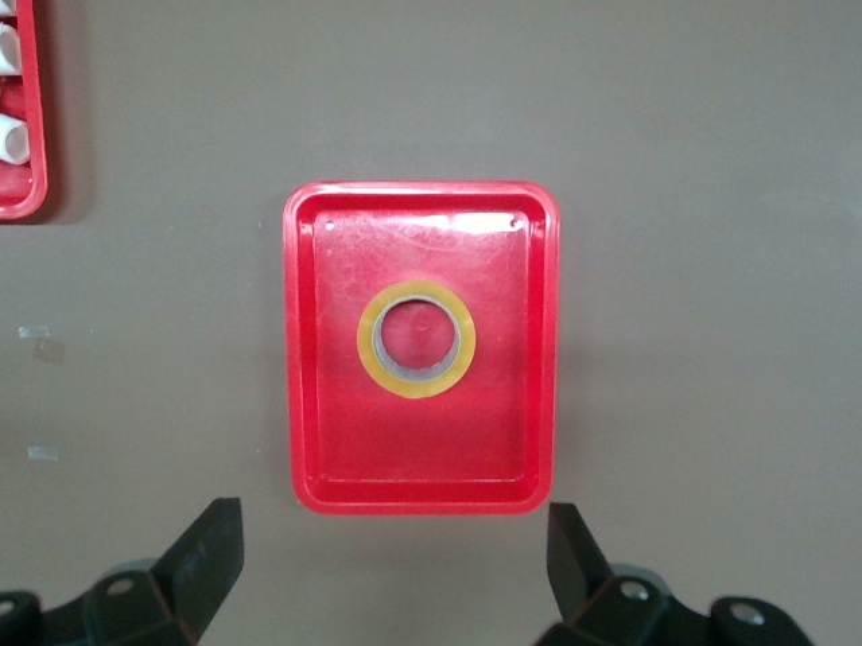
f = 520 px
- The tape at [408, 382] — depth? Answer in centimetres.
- 49.3 centimetres.
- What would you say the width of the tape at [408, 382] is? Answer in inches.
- 4.3 inches.
